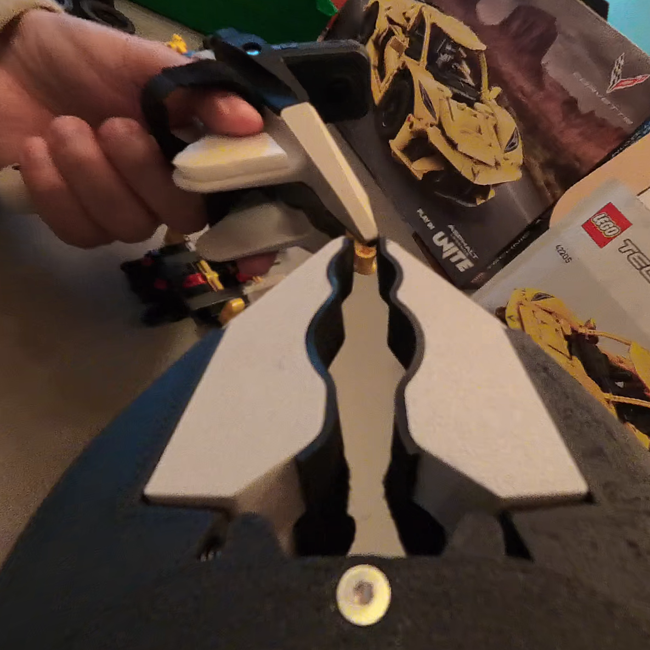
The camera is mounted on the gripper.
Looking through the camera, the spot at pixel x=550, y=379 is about 8.0 cm away.
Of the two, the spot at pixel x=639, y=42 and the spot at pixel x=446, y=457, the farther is the spot at pixel x=639, y=42.
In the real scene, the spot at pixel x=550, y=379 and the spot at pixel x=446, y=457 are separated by 2.8 cm, point to point.
